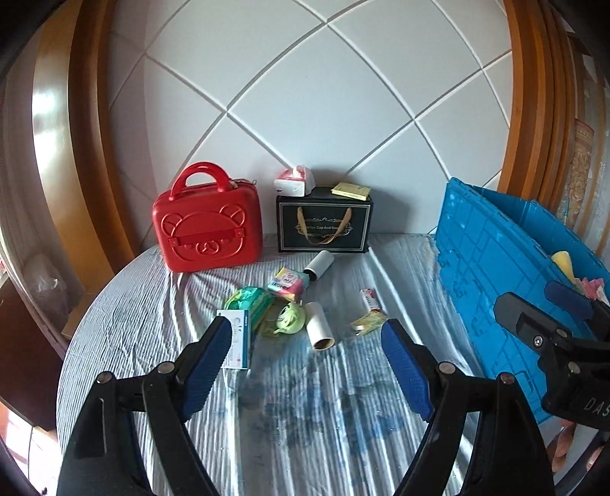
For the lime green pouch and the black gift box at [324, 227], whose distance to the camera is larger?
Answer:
black gift box
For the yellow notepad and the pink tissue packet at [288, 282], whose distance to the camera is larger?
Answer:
yellow notepad
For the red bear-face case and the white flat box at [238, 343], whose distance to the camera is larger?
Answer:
red bear-face case
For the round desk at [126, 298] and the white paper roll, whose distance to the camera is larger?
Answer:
round desk
